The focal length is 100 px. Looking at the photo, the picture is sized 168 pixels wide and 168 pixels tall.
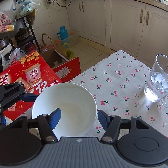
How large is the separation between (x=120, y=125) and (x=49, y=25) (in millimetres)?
1633

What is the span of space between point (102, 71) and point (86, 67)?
0.890 metres

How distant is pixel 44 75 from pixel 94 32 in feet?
3.788

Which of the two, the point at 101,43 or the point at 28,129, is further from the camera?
the point at 101,43

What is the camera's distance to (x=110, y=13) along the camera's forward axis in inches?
32.26

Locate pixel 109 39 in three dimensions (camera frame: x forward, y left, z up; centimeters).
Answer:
(108.5, -32.7, 55.7)

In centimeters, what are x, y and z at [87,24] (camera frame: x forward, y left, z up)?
(119.0, -6.2, 85.0)

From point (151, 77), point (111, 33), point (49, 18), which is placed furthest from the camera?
point (49, 18)

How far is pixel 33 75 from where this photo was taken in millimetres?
328

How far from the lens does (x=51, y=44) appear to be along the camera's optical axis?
118.3cm

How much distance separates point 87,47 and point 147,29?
3.127 ft

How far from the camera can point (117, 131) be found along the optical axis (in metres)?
0.066

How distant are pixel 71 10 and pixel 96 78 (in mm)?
1490

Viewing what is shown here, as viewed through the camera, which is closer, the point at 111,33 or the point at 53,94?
the point at 53,94

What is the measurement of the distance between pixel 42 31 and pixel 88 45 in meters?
0.765

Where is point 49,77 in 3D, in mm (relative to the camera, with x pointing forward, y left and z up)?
(313, 117, 23)

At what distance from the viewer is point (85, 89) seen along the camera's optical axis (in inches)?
6.15

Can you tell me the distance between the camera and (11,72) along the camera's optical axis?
362mm

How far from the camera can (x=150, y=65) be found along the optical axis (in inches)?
32.88

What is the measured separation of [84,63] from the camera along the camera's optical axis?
3.936ft

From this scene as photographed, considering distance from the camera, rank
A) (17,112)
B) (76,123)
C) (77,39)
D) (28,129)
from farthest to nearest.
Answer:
(77,39), (17,112), (76,123), (28,129)

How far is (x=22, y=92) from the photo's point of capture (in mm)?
161

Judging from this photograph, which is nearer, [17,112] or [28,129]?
[28,129]
